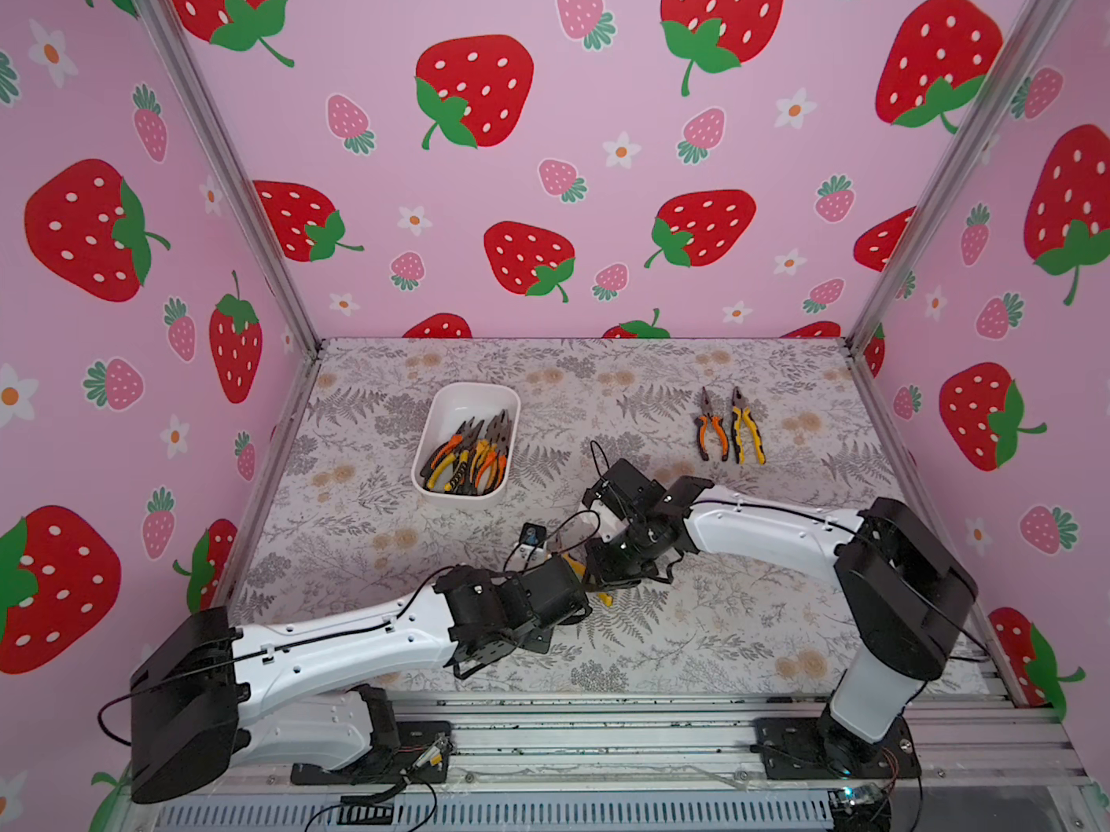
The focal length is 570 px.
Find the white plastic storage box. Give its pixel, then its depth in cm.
(451, 405), 107.9 cm
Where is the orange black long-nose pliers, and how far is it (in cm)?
(708, 416), 109.4 cm
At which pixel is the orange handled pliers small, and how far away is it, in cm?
(498, 456), 101.0 cm
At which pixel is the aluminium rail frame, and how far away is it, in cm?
(642, 764), 74.6 cm
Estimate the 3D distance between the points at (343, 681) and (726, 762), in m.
0.54
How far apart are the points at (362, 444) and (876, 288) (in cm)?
105.8
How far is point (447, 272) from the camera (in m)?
1.14
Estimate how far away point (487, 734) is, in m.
0.78
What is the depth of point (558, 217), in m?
1.04
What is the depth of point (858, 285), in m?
1.17
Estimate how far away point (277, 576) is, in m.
0.91
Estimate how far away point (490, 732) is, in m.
0.78
